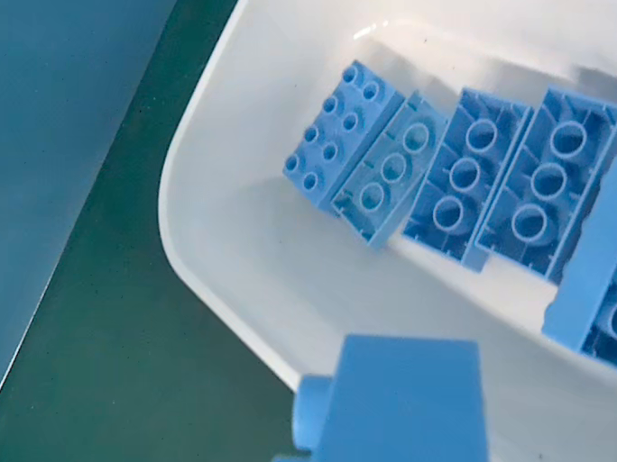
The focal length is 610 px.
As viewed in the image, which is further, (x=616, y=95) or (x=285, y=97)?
(x=285, y=97)

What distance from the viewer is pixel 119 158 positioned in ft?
1.427

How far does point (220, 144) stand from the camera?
292 millimetres

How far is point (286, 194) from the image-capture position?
0.304 m

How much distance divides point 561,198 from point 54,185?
354 millimetres

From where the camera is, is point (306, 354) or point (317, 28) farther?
point (317, 28)

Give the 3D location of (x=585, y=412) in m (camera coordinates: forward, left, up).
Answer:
(0.209, -0.100, -0.061)

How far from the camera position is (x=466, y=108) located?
0.825ft

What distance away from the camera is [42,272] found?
0.464 m

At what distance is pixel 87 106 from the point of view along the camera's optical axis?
0.434m

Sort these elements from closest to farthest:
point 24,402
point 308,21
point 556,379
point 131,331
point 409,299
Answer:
point 556,379 < point 409,299 < point 308,21 < point 131,331 < point 24,402

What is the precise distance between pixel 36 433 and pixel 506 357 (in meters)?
0.331

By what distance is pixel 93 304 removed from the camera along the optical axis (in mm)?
414

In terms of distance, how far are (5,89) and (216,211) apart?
200 mm

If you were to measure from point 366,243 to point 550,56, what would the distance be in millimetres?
106

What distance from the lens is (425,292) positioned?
0.261 m

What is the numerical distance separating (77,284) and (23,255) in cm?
5.3

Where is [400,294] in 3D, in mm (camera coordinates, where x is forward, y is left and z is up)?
(266, -42, -26)

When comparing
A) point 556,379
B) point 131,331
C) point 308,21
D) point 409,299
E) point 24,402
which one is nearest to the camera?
point 556,379

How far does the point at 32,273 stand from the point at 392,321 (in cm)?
31.2

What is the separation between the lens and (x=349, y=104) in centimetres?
29.0

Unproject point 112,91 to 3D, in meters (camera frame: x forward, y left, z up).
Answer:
(0.438, 0.134, 0.089)

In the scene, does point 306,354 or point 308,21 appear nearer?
point 306,354
